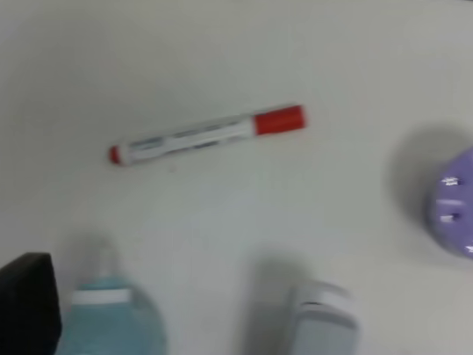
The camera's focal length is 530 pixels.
The picture puts the marker at a depth of 37.3 centimetres.
The range from the camera to the sharpener is 33.2 centimetres.
In reality, the marker is 1.7 centimetres wide.
The stapler is at a depth of 29.4 centimetres.
In real life, the marker is about 14.0 centimetres long.
